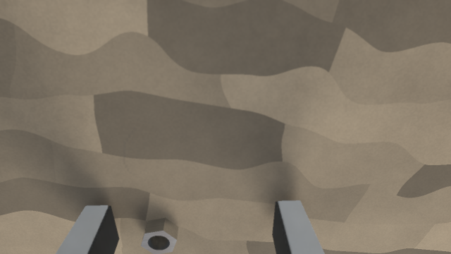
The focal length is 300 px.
Estimate the distance from the fingertips to the nut at (160, 241). Answer in centimetres. Round it. Number only.

2

How far left or right should I steer the arm to line up with point (440, 221)? Answer in centimetres. Round it.

right by 11

is the gripper right of point (372, 234)
(yes/no)

No

I need to center on point (392, 234). Shift left or right?

right

